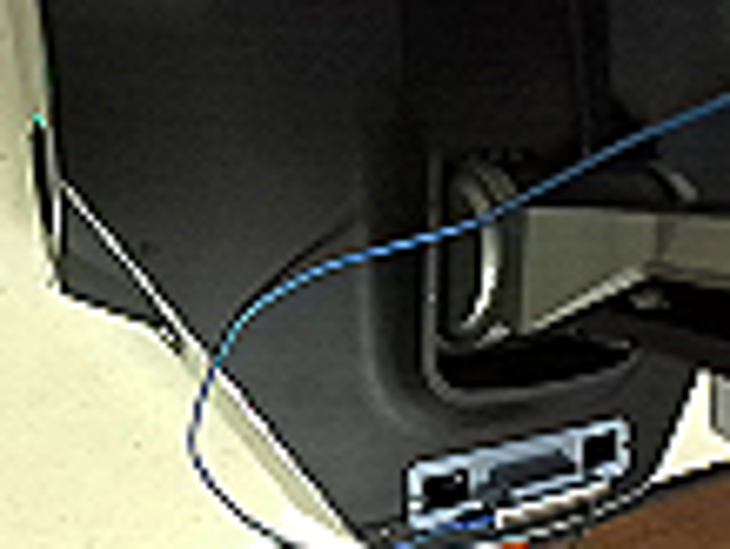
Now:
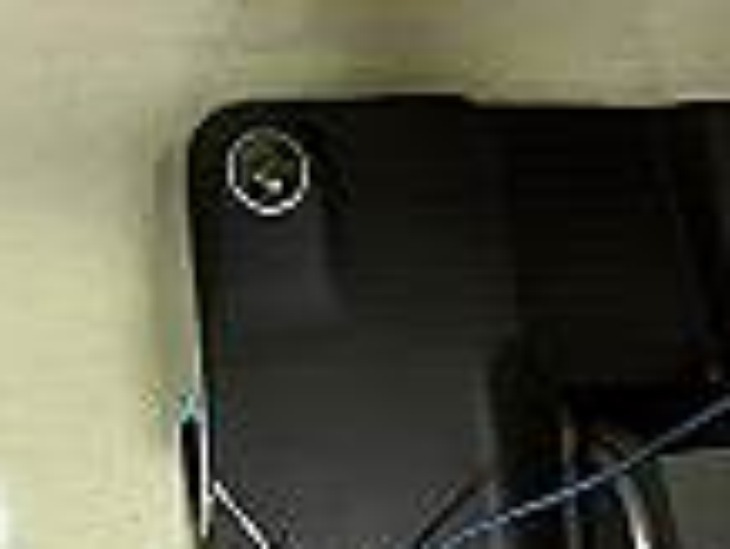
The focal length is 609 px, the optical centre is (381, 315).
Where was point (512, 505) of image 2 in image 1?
[380, 242]
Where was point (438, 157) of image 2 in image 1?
out of view
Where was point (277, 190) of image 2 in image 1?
out of view
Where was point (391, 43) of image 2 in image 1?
out of view
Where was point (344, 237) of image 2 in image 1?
out of view
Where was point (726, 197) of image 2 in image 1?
out of view
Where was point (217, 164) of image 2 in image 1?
out of view
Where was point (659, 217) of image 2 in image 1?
out of view
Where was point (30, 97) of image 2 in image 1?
out of view
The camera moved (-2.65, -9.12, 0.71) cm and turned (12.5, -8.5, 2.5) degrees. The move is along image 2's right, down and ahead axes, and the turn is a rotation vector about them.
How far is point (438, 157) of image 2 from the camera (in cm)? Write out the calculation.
Match in image 1: out of view, so can't triangulate
Depth: about 44.0 cm
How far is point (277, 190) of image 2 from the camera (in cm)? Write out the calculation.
Match in image 1: out of view, so can't triangulate
Depth: about 40.1 cm
